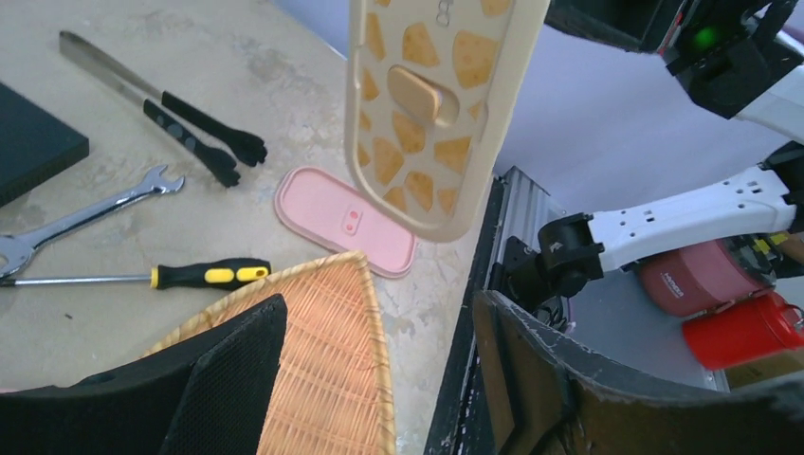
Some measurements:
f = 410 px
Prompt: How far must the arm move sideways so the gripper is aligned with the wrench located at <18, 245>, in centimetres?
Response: About 29.3 cm left, I think.

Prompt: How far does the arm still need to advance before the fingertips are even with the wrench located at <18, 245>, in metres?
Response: The wrench located at <18, 245>: 0.119 m.

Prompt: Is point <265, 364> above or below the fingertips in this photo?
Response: Point <265, 364> appears below the fingertips in the photo.

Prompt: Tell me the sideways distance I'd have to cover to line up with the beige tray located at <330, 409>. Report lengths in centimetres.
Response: Probably 6.3 cm left.

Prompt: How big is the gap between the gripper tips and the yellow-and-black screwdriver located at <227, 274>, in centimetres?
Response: Estimated at 26.9 cm.

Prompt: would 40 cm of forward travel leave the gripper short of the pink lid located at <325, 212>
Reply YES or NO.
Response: NO.

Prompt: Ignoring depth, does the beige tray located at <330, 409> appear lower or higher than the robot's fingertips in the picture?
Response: The beige tray located at <330, 409> is lower in the picture.

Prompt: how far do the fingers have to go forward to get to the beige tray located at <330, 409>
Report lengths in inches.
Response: 1.7 in ahead.

